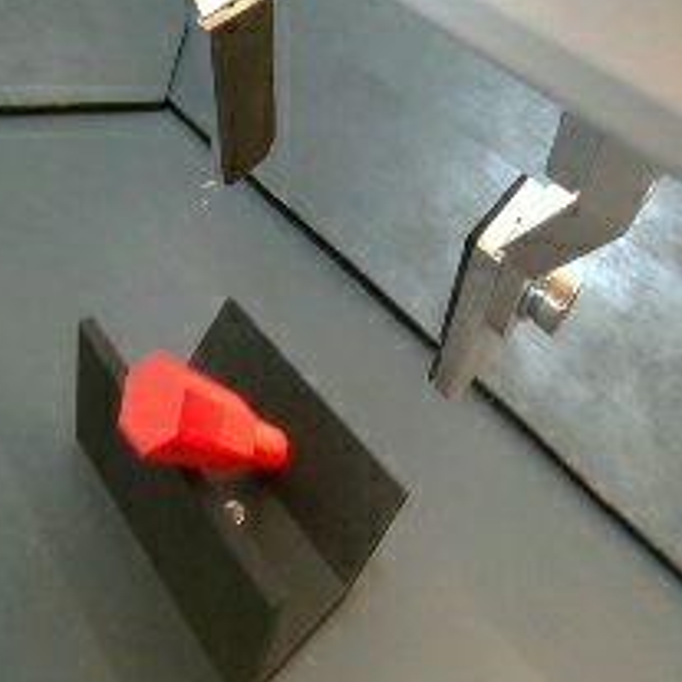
Taking depth into account, what's the distance between the surface at column 268, row 495 and the surface at column 429, row 535 in inches? Tell me briefly. Roughly 3.3 in in a straight line.
Need depth of the surface at column 601, row 275 from the camera. Measure in inches. Tell me briefly. Around 14.0 in.
Which is farther out, the surface at column 429, row 535 or the surface at column 120, row 476? Tell me briefly. the surface at column 429, row 535
Relative to the camera, is the surface at column 242, row 485 nearer than the surface at column 341, row 380? True or false? True.
Report the point-to-point distance between the surface at column 120, row 476 and the surface at column 515, row 364. Measure in inches. Answer in a sentence. That's roughly 10.1 in.
